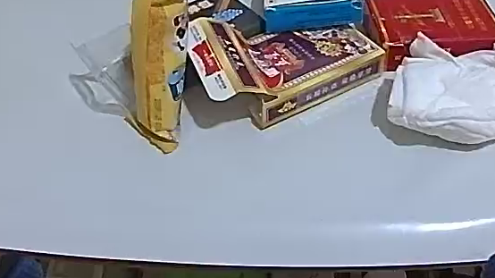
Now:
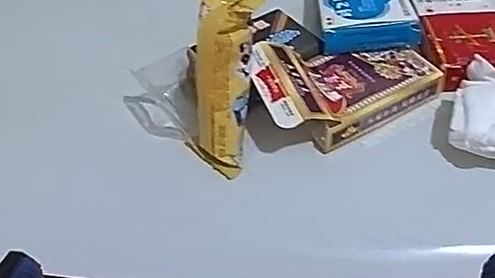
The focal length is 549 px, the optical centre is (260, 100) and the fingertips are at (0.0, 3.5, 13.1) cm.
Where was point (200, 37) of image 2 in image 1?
[135, 10]
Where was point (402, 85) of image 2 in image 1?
[342, 62]
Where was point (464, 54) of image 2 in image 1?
[407, 33]
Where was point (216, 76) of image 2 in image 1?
[150, 48]
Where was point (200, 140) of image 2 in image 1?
[138, 115]
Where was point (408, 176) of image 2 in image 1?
[347, 153]
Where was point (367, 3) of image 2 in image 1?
out of view
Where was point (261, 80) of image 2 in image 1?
[197, 54]
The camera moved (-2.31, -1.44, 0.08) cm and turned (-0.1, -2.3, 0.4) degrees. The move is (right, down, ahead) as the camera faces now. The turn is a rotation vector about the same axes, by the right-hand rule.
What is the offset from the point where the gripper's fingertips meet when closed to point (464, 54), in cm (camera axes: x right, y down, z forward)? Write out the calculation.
Same point in image 1: (407, 33)
Lens distortion: too large to triangulate
Estimated depth ≈ 33.2 cm
Right of the camera ≈ 13.0 cm
Down from the camera ≈ -2.9 cm
Offset = (right, down, depth) − fingertips = (13.0, -2.9, 33.2) − (0.0, 3.5, 13.1) = (13.0, -6.4, 20.1) cm
If I closed now, would that point be between the fingertips? no
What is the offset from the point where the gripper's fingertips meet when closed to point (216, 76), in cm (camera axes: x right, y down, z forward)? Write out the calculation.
Same point in image 1: (150, 48)
Lens distortion: small
With the camera's turn undone = (150, 48) rotated by (0.1, 2.3, -0.4) degrees = (172, 48)
Shift in x = 172 − 216 = -44 px
Pixels from centre = 172 − 260 = -88 px
Depth = (focal length × move right − pixels from centre × move ahead) / shift = (549 × (-2.31) − (-88) × 0.08) / (-44) = (-1268.19 − (-7.04)) / (-44) = -1261.15 / (-44) = 28.7 cm
Right of the camera = (x − centre x) × depth / focal length = (216 − 260) × 28.7 / 549 = -2.3 cm
Down from the camera = (y − centre y) × depth / focal length = (76 − 100) × 28.7 / 549 = -1.3 cm
Offset = (right, down, depth) − fingertips = (-2.3, -1.3, 28.7) − (0.0, 3.5, 13.1) = (-2.3, -4.8, 15.6) cm
If I closed now, would that point be between the fingertips? no
